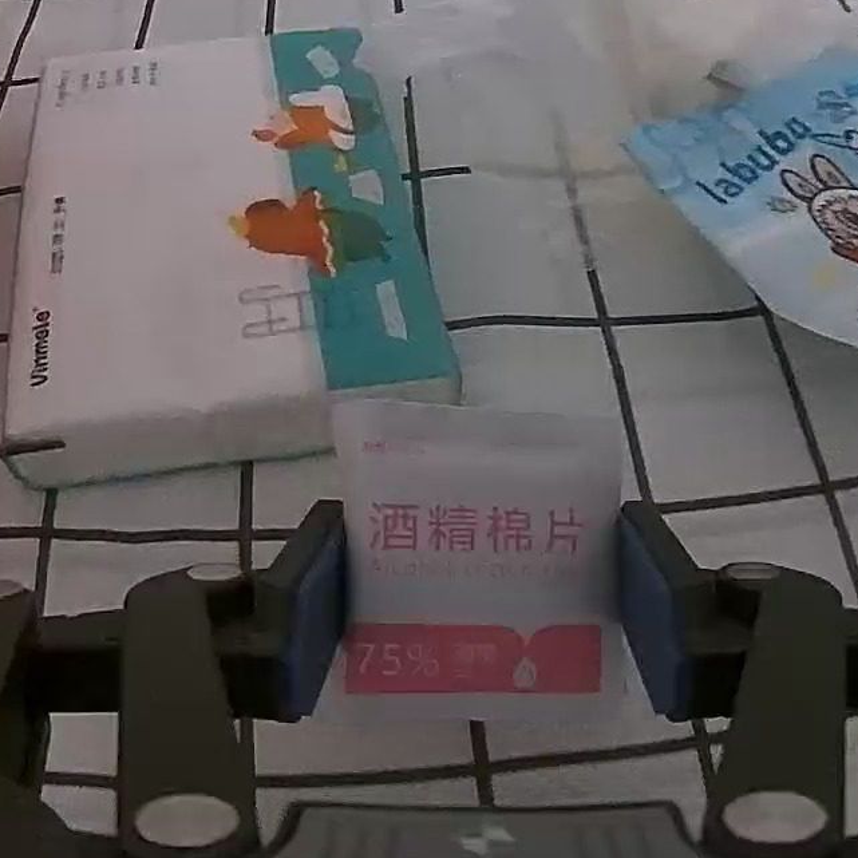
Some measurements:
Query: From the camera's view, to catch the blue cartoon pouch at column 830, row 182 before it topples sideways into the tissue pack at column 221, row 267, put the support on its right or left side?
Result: Left.
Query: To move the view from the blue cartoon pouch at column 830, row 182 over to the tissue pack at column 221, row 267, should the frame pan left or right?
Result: Left.
